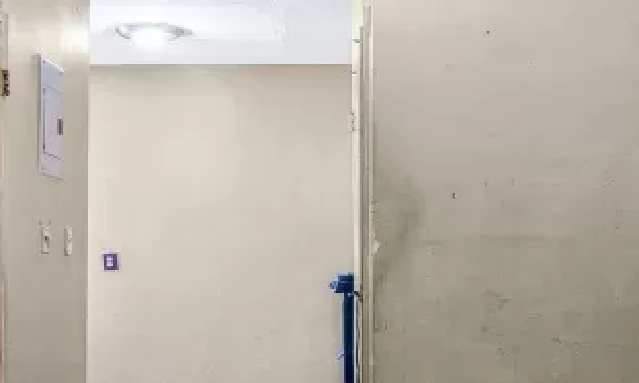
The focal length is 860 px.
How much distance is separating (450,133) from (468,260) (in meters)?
0.37

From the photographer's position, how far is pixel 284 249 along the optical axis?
594 centimetres

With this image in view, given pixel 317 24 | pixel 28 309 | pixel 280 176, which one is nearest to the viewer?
pixel 28 309

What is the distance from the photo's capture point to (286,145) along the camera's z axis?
6.03 m

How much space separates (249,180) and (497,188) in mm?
3664

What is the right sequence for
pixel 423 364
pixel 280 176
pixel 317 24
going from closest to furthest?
pixel 423 364 < pixel 317 24 < pixel 280 176

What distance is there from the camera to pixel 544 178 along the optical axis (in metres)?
2.48

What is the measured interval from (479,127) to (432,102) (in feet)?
0.50

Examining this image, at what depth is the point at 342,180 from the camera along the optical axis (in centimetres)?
598

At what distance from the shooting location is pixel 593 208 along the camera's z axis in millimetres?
2472

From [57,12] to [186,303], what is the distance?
9.30ft

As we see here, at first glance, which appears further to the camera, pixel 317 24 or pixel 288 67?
pixel 288 67

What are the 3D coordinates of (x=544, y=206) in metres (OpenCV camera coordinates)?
(0.64, 0.05, 2.48)

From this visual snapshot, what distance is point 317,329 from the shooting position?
5870mm

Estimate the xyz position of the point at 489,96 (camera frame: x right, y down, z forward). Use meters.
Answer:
(0.49, -0.27, 2.50)

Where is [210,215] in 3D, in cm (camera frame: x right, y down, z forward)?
(-77, 18, 598)

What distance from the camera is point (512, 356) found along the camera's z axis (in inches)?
95.9

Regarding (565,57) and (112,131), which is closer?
(565,57)

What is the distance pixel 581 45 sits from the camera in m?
2.51

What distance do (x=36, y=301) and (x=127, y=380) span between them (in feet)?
9.52

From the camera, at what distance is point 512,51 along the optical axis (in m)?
2.51

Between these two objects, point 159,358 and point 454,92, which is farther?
point 159,358

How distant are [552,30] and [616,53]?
0.19 meters
